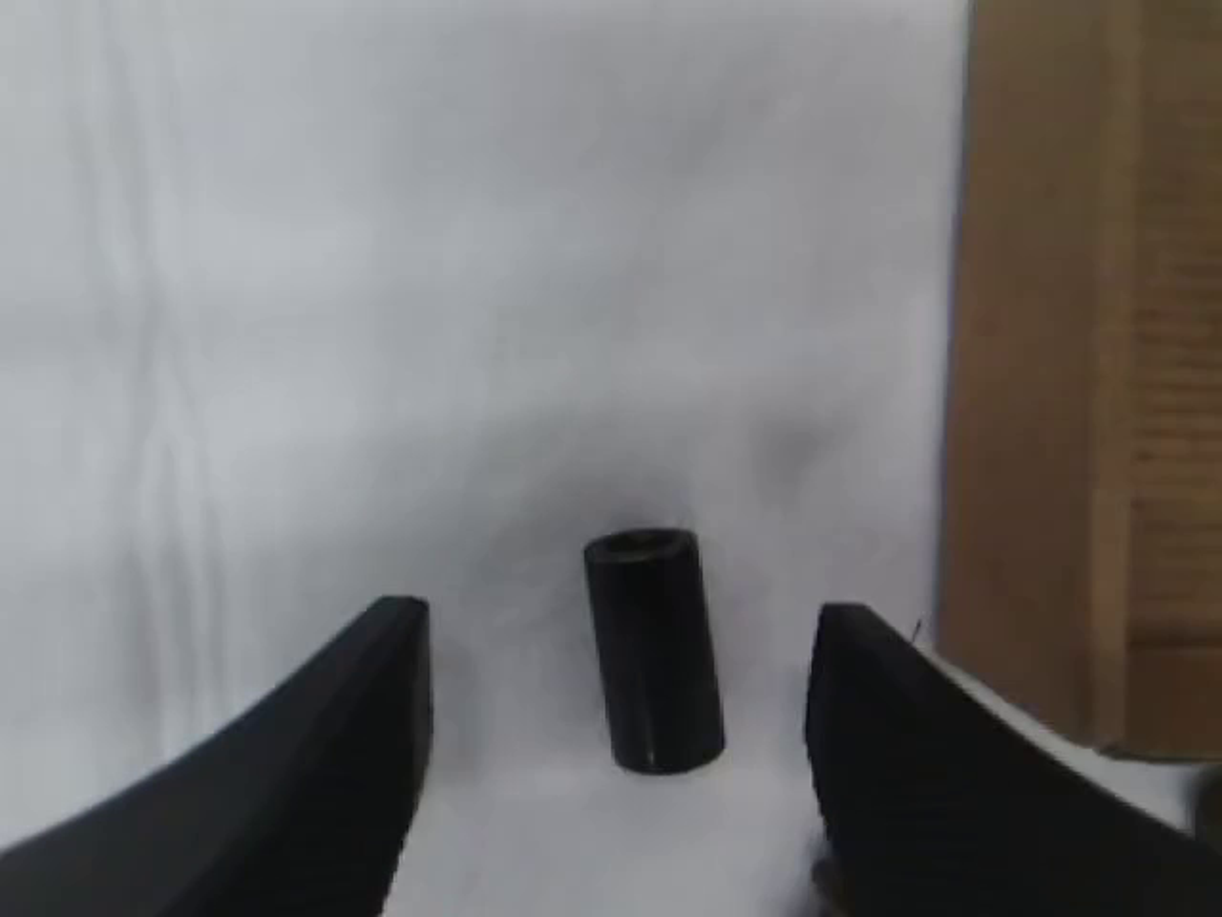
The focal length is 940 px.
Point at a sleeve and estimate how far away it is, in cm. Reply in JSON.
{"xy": [653, 652], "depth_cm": 14.7}
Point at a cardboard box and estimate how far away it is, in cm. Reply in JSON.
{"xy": [1041, 383], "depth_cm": 13.5}
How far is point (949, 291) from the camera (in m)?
0.17
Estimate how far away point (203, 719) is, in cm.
8.5
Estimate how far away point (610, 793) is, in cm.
16.3
